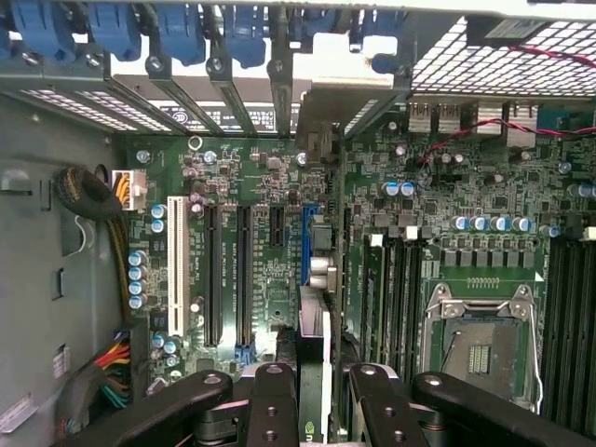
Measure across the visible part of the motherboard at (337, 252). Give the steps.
True size ≈ 27.6 cm
Opposite edges: (130, 237), (550, 268)
Size in pixels = sqrt((550 - 130)^2 + (268 - 237)^2) = 421 px
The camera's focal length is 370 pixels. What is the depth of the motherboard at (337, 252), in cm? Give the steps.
Depth = focal length * true size / size in pixels = 370 * 27.6 / 421 = 24.3 cm
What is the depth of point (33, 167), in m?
0.16
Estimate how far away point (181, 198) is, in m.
0.22
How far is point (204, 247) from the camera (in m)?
0.23
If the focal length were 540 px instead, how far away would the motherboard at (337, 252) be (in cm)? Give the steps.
Depth = focal length * true size / size in pixels = 540 * 27.6 / 421 = 35.4 cm
